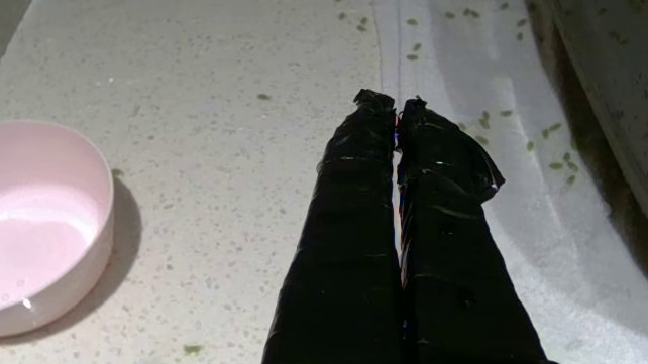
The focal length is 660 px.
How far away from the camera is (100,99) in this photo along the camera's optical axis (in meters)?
0.40

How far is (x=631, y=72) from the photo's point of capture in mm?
313

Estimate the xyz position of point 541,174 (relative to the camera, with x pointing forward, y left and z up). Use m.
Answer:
(0.369, -0.123, 0.004)

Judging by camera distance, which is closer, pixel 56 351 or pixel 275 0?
pixel 56 351

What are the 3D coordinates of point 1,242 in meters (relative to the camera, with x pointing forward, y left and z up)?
(0.344, 0.168, -0.032)

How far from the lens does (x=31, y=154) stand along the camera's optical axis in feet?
1.14

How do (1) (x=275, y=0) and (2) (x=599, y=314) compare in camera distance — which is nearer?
(2) (x=599, y=314)

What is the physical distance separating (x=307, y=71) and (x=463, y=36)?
109mm

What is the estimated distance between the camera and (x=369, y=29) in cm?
43.7

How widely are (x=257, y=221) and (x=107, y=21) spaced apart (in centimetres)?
18.4

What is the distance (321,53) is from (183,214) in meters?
0.14

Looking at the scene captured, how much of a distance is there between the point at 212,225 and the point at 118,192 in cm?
5.9

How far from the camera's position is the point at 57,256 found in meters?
0.34

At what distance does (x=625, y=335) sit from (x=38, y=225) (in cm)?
30.3

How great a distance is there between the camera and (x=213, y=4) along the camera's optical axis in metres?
0.44

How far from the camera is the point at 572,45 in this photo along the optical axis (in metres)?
0.37

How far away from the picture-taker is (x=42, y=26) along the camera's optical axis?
1.401ft

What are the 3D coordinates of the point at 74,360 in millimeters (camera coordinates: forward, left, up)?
(320, 121, -87)

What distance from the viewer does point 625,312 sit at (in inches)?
12.60

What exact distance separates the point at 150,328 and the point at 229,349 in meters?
0.04
